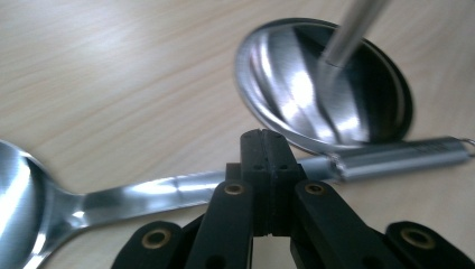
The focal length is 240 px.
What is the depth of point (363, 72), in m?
0.201
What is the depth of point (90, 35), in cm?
18.4
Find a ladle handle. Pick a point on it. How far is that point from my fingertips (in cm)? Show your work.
Where the fingertips would meet: pixel (258, 150), depth ≈ 11.4 cm
Ladle handle: pixel (343, 43), depth ≈ 17.6 cm
Forward = object depth - fingertip depth = 17.6 - 11.4 = 6.2 cm
Right of the fingertips ≈ 6.7 cm
Down from the fingertips ≈ -7.4 cm
Total distance = √(forward² + right² + down²) = √(6.2² + 6.7² + (-7.4)²) = 11.8 cm
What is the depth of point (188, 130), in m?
0.155
